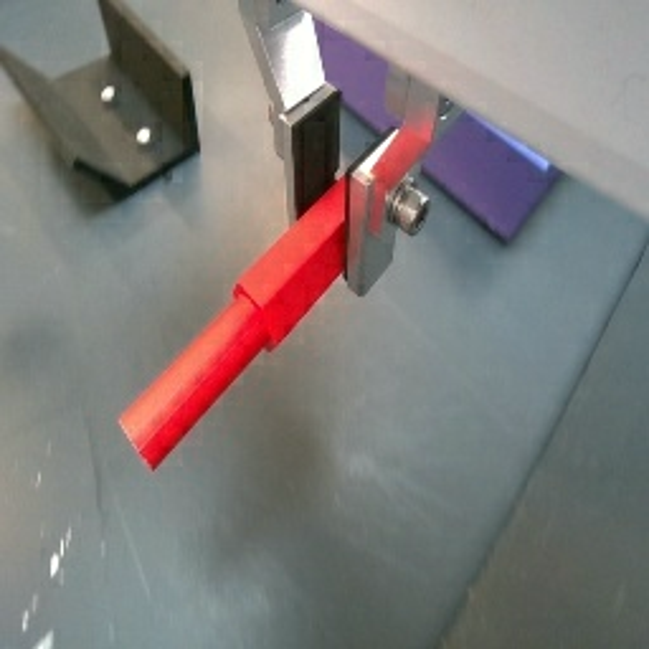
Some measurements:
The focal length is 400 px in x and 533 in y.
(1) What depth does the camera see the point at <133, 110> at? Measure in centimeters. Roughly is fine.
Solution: Around 30 centimeters
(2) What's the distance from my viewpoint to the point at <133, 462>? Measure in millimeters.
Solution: Around 195 millimeters
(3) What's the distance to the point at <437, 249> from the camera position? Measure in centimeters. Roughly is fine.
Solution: Around 28 centimeters
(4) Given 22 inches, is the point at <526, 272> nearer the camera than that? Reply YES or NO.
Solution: YES
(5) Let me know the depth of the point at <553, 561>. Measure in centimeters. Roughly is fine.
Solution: Around 17 centimeters
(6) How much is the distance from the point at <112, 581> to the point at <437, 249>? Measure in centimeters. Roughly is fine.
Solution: Around 24 centimeters
